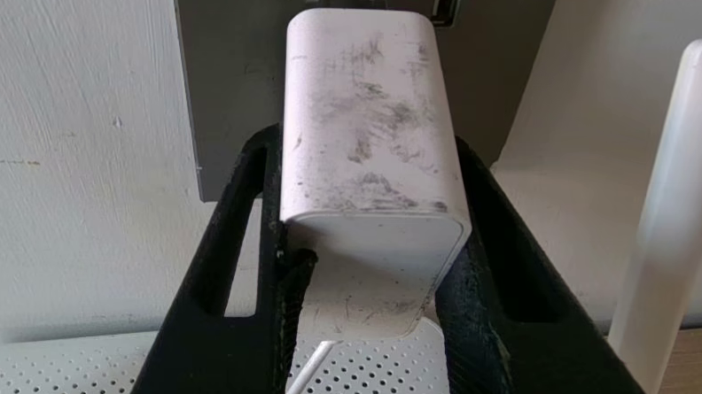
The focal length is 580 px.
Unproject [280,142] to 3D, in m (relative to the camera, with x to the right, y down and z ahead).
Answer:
(-0.014, -0.011, 0.112)

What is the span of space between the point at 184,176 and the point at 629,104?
136 millimetres

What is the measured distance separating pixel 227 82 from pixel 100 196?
6.4 centimetres

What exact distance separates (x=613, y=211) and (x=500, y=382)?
0.159 meters

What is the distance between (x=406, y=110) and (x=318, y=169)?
0.020 metres

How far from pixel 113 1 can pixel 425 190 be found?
8.9 cm

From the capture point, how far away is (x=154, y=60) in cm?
14.2

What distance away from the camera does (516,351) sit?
77 millimetres

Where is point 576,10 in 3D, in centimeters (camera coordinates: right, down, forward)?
(5.8, -4.8, 15.1)

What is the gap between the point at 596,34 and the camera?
0.518ft

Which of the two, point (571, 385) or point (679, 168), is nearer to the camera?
point (571, 385)

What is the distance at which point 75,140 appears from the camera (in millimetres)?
156

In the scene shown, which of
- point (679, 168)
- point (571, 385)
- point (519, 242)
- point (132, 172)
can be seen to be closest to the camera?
point (571, 385)

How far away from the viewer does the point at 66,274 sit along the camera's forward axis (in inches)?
7.72

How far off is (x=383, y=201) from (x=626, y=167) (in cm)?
13.7

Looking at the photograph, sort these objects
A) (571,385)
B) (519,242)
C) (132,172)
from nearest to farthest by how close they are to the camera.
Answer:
(571,385)
(519,242)
(132,172)

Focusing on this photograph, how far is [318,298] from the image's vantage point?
112 millimetres

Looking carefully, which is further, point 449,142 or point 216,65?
point 216,65

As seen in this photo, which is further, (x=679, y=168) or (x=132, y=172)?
(x=132, y=172)

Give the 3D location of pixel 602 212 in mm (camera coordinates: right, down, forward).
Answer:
(89, 5, 214)

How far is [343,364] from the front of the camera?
211mm

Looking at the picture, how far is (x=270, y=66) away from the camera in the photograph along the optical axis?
0.138 m

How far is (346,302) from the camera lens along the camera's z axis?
11.3 cm
